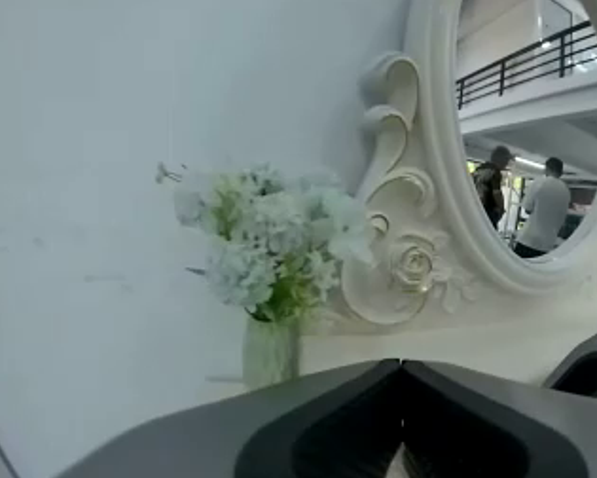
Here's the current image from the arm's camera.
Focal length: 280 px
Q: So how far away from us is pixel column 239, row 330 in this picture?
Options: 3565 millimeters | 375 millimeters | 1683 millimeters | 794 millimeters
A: 375 millimeters
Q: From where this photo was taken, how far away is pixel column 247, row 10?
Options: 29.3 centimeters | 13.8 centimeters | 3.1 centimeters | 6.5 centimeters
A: 29.3 centimeters
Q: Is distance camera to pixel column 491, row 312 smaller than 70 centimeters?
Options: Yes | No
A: Yes
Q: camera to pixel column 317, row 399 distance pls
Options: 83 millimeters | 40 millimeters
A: 83 millimeters
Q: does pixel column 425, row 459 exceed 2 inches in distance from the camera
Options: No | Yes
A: Yes
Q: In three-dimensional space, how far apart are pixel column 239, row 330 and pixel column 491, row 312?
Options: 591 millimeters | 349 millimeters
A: 349 millimeters
